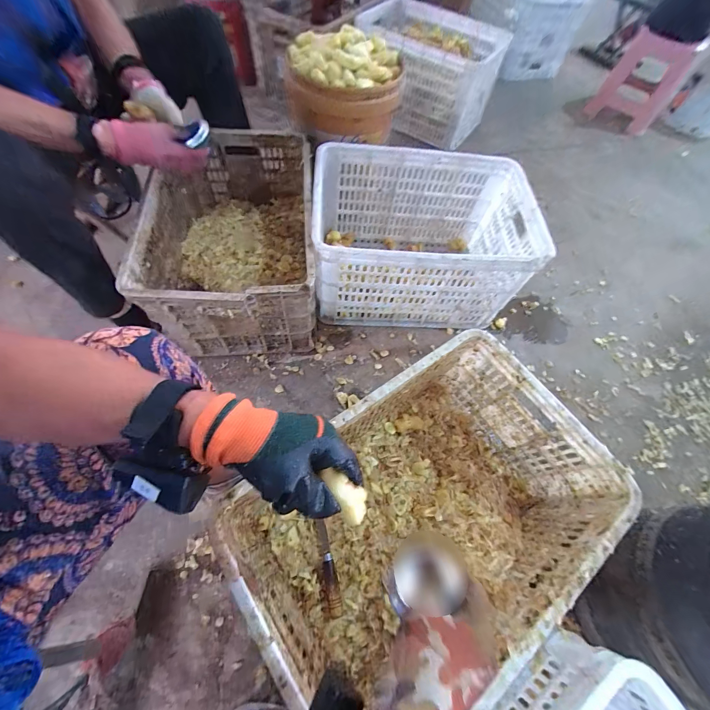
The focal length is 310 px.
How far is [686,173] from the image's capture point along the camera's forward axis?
4.545 feet

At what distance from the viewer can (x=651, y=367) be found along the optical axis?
882 millimetres

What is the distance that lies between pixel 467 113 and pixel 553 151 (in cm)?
46.5

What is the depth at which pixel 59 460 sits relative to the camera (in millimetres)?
284

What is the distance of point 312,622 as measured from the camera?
20.77 inches

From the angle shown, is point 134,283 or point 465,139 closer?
point 134,283

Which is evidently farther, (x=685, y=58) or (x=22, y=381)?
(x=685, y=58)

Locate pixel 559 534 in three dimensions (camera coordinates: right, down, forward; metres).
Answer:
(0.325, 0.285, 0.495)

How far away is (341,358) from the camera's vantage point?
2.683 ft

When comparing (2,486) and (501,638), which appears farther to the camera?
(501,638)

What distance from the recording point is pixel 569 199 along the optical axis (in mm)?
1242

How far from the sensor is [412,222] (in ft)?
3.191

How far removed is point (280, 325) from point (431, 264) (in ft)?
1.163

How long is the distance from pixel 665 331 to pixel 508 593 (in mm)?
963

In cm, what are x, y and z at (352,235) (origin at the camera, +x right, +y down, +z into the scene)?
(-0.7, -38.9, 101.5)

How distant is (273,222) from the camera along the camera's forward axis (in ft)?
2.975

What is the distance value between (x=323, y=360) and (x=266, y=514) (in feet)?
1.211

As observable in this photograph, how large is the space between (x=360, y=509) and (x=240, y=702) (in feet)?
1.782

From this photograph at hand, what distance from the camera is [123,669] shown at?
1.625ft

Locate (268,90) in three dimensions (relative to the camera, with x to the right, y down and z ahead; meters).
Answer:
(-0.355, -1.082, 1.273)

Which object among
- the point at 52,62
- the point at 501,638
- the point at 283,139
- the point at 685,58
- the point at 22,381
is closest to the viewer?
the point at 22,381

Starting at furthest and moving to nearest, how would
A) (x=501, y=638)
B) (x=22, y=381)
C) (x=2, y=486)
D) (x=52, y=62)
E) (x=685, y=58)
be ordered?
(x=685, y=58) → (x=52, y=62) → (x=501, y=638) → (x=2, y=486) → (x=22, y=381)

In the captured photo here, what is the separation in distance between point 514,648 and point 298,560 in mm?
363
